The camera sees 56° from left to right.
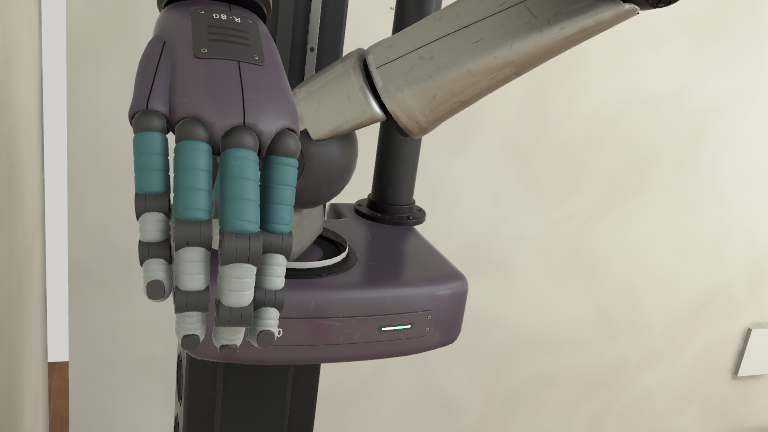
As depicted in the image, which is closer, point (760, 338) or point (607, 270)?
point (607, 270)

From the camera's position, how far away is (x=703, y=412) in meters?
2.358

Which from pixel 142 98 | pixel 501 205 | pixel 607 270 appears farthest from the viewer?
pixel 607 270

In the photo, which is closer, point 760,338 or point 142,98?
point 142,98

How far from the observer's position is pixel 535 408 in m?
2.101

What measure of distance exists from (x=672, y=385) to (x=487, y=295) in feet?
2.612

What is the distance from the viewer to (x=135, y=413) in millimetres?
1680

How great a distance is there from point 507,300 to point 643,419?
0.724m

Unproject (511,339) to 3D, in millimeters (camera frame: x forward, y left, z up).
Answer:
(1983, -351, -340)

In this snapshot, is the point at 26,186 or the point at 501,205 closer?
the point at 26,186

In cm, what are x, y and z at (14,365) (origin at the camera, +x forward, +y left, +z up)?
(108.5, 55.7, -22.5)

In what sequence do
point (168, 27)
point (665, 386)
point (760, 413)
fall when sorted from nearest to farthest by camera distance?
point (168, 27)
point (665, 386)
point (760, 413)

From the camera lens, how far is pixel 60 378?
226.5cm

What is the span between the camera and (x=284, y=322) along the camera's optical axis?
643 millimetres

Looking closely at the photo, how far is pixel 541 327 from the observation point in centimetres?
200.5

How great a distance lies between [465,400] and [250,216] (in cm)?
179.2

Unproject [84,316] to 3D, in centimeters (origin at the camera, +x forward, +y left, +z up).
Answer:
(156.2, 65.0, -21.8)

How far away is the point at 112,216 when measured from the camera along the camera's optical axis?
4.956 feet

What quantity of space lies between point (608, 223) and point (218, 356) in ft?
4.987

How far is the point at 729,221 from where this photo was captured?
83.01 inches

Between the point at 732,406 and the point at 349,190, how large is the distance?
1.595 metres

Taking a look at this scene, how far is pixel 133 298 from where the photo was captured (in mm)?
1586

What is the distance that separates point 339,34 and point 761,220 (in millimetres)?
1819
